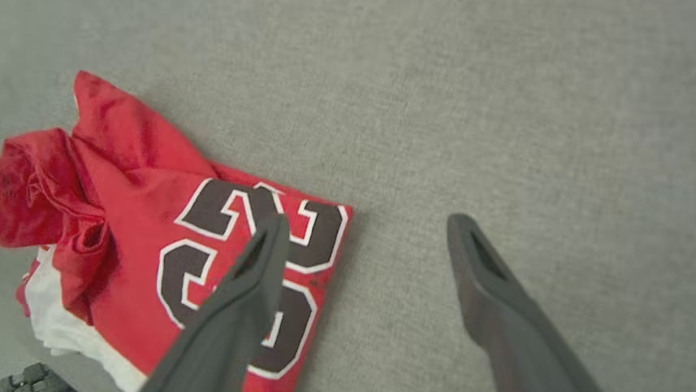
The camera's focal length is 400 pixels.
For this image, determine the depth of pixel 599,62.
0.202 m.
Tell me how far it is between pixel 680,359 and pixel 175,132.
0.289 m.
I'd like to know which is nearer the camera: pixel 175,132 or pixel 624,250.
Pixel 624,250.
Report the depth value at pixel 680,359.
0.159 m.
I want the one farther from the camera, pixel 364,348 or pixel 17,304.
Pixel 17,304.
